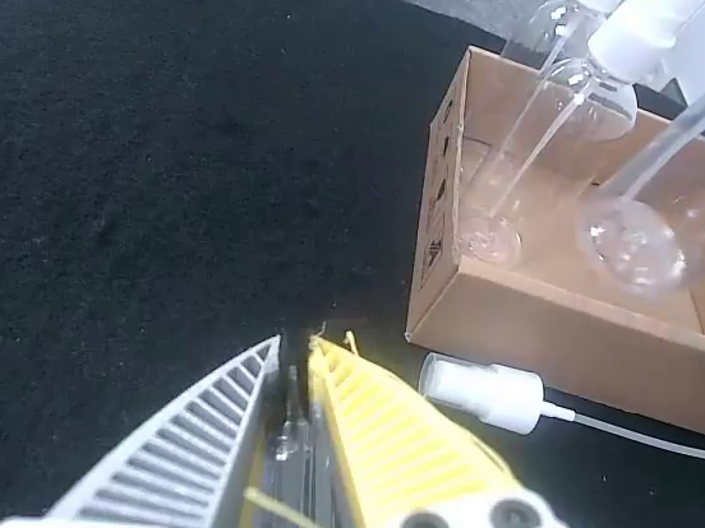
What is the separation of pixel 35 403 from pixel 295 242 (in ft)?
0.39

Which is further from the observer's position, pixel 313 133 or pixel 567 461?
pixel 313 133

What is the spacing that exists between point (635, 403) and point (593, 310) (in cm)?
6.8

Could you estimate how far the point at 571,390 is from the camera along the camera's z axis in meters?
0.25

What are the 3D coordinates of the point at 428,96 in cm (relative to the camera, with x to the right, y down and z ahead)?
(4.8, -10.6, 36.3)

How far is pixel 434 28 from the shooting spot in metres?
0.42

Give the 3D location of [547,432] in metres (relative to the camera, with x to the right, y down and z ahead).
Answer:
(0.077, 0.067, 0.234)

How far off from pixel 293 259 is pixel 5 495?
5.16 inches

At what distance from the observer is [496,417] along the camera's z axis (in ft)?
0.72

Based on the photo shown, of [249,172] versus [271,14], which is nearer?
[249,172]

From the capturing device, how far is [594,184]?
33.7 cm

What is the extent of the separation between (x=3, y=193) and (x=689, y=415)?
0.29 metres

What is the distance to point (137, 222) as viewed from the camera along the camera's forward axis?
242mm

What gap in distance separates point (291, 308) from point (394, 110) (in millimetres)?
160

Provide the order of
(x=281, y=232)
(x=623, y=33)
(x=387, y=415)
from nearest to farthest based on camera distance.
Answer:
(x=387, y=415), (x=623, y=33), (x=281, y=232)

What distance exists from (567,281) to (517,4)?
14.66 inches

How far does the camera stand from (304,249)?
25.8 cm

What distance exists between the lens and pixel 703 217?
0.33 metres

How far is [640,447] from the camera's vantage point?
0.24 meters

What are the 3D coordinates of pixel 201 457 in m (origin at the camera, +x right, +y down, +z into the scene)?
(-0.024, 0.031, 0.094)

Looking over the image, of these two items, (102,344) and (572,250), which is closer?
(102,344)

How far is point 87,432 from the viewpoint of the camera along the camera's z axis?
187 millimetres

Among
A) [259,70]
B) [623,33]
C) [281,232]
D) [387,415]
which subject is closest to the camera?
[387,415]
